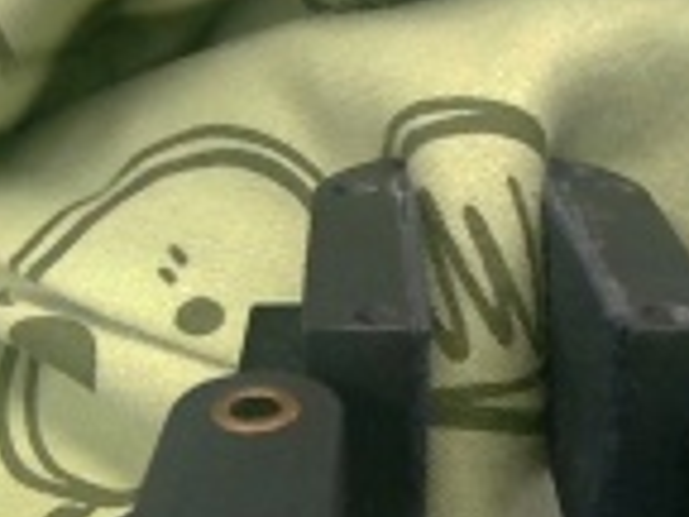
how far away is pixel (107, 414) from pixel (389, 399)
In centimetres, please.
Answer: about 4.2cm
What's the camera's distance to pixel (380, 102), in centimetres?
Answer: about 10.4cm
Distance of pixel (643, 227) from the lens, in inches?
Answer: about 3.4in
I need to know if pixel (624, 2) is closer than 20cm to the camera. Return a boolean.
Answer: true
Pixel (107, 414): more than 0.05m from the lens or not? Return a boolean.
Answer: true
